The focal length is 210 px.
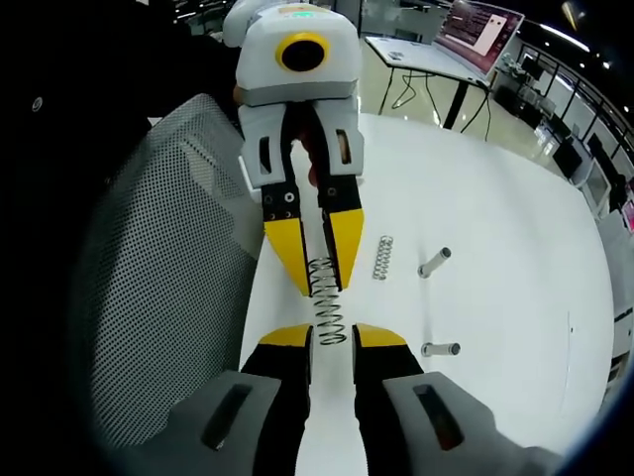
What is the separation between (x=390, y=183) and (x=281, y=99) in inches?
8.99

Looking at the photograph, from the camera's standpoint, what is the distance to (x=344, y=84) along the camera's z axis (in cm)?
10.6

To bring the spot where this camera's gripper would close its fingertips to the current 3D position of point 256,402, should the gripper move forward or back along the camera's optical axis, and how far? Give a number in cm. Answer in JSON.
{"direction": "back", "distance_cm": 8.2}

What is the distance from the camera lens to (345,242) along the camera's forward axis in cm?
12.5

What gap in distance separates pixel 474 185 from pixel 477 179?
0.028 meters

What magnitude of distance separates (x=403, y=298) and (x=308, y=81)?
222mm

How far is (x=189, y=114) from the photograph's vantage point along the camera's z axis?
0.156 metres

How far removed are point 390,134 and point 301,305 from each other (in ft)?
1.157

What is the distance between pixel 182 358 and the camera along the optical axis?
0.148m

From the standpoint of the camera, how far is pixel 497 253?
241mm

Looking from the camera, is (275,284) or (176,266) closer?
(176,266)

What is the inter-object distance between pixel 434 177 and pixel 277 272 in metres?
0.289

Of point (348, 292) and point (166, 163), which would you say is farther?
point (348, 292)

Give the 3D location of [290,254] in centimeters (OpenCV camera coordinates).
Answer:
(-2.0, 1.1, 12.2)

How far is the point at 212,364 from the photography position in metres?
0.182

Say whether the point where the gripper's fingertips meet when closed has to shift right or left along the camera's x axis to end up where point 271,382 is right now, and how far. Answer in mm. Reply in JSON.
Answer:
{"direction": "left", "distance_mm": 21}

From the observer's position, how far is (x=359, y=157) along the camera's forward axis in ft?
0.421

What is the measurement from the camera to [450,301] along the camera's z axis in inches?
8.32

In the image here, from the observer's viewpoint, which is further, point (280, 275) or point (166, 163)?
point (280, 275)

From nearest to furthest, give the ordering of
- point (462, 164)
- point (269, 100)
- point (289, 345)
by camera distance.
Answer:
point (289, 345), point (269, 100), point (462, 164)

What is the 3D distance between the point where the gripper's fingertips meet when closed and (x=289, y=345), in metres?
0.048

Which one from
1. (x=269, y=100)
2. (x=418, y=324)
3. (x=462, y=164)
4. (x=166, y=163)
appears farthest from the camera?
(x=462, y=164)

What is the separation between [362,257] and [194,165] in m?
0.214

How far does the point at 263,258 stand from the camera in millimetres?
243

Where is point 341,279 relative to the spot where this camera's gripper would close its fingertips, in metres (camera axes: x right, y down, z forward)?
(0.006, -0.035, 0.001)

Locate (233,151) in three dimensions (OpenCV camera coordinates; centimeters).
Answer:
(-11.3, -10.5, 22.8)

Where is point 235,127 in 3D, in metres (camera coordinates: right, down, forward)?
(-0.111, -0.135, 0.220)
